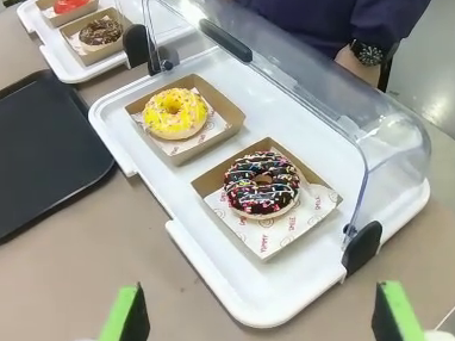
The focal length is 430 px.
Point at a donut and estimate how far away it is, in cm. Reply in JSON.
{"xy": [262, 181], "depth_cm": 53.2}
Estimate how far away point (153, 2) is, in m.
0.647
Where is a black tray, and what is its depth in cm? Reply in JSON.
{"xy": [24, 150], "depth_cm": 63.4}
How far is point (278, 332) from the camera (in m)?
0.434
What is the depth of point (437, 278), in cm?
46.0
